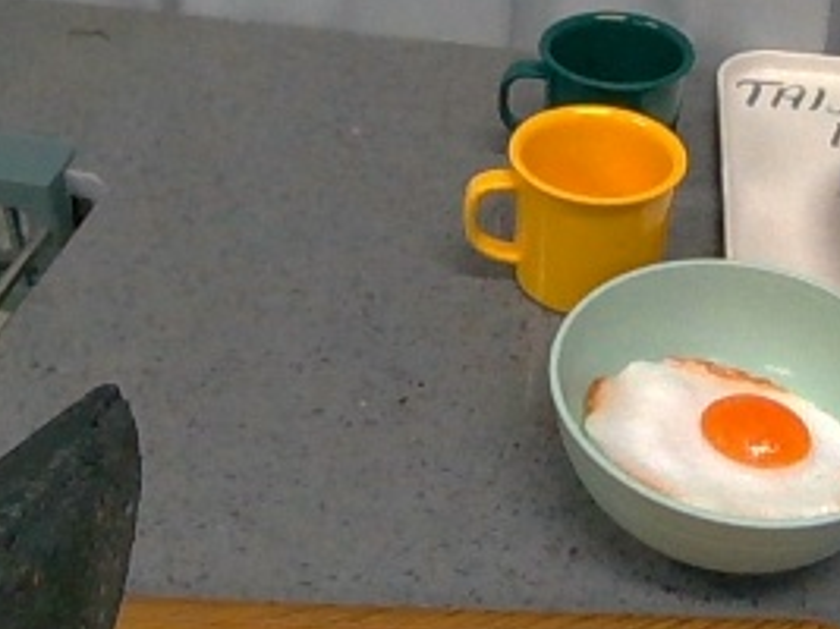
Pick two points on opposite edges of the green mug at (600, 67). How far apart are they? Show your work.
Actual span: about 9.4 cm
Endpoints: (504, 70), (689, 66)
Span in pixels = sqrt((689 - 504)^2 + (70 - 66)^2) = 185 px
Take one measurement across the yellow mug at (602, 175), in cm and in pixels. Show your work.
Actual span: about 9.0 cm
Endpoints: (517, 273), (652, 120)
Span in pixels = sqrt((652 - 517)^2 + (273 - 120)^2) = 204 px
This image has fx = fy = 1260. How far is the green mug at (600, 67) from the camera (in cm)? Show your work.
Depth = focal length * actual span / span in pixels = 1260 * 9.4 / 185 = 64.0 cm
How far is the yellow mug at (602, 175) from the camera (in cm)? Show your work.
Depth = focal length * actual span / span in pixels = 1260 * 9.0 / 204 = 55.6 cm
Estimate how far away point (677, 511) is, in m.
0.392
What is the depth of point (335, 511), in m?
0.447
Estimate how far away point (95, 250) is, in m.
0.576
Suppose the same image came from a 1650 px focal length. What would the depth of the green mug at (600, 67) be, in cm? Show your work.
Depth = focal length * actual span / span in pixels = 1650 * 9.4 / 185 = 83.8 cm
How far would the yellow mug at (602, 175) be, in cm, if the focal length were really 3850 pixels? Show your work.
Depth = focal length * actual span / span in pixels = 3850 * 9.0 / 204 = 169.9 cm
